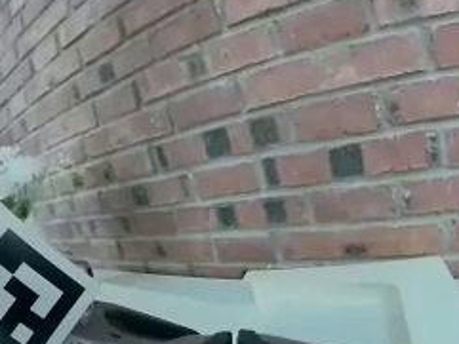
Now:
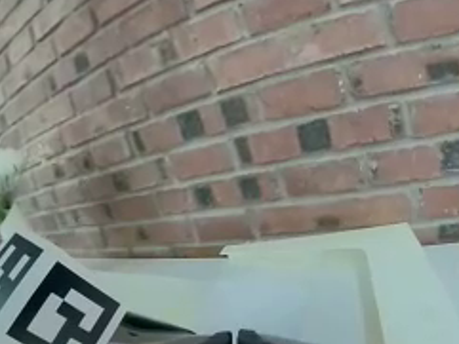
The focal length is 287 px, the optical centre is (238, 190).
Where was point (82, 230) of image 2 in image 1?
[98, 241]
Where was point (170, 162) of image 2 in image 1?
[193, 179]
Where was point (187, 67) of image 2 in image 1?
[216, 83]
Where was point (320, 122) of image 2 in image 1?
[354, 147]
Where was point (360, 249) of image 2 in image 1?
[392, 284]
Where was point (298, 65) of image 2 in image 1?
[333, 87]
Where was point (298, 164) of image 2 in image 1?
[327, 189]
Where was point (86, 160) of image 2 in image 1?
[106, 171]
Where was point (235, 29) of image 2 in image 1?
[268, 47]
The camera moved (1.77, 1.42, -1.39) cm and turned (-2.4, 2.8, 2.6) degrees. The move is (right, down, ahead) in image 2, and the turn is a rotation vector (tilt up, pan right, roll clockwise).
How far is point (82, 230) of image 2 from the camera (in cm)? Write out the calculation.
Same point in image 1: (98, 241)
Lens distortion: too large to triangulate
Estimated depth: about 63.9 cm
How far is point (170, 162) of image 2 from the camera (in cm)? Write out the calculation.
Same point in image 1: (193, 179)
Lens distortion: small
Corrected for the turn = (193, 179) rotated by (2.4, -2.8, -2.6) degrees = (178, 169)
Disparity in x = 178 - 170 = 8 px, too small to triangulate
Estimated depth: about 47.2 cm
